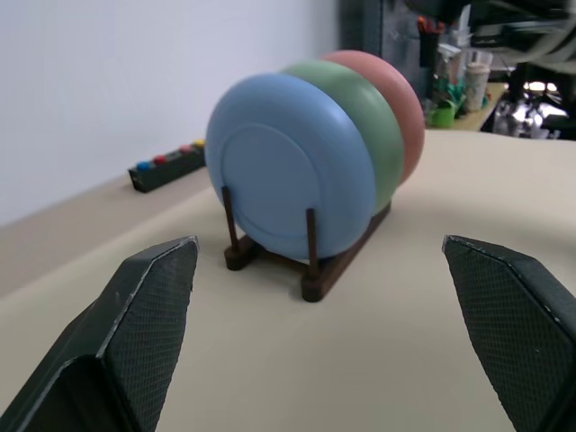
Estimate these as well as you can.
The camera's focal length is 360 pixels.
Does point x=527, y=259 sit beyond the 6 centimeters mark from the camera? yes
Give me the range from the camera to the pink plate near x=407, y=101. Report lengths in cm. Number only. 38.2
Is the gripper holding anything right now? No, nothing
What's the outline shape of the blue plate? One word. Round
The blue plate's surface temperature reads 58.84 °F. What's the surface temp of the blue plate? 58.84 °F
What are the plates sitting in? They're standing in a dark brown rack on the table.
